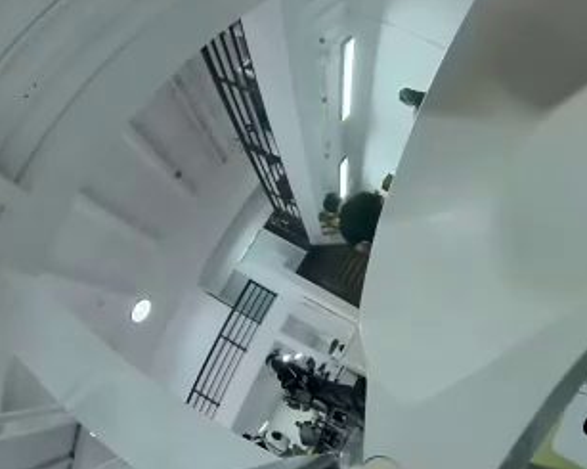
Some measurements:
Q1. Estimate depth: the point at (310, 98). Report lengths in cm. Number only.
A1. 357

Q2. Give me the range from the camera to the point at (322, 58). Report lengths in cm. Number only.
A2. 345

Q3. What's the depth of the point at (324, 92) in this frame in cm? Number only.
A3. 391

